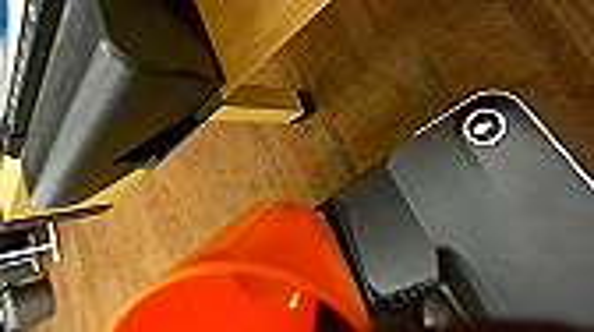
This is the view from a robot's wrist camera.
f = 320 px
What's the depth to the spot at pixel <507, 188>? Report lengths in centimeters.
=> Around 46.2 centimetres.
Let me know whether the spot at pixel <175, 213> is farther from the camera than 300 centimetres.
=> No.
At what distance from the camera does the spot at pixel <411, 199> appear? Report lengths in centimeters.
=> Around 56.3 centimetres.
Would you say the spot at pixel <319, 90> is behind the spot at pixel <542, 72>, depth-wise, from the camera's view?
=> Yes.
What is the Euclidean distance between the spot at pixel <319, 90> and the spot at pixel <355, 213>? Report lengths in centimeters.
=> Around 46.7 centimetres.
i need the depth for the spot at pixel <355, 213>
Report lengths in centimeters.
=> Around 70.1 centimetres.
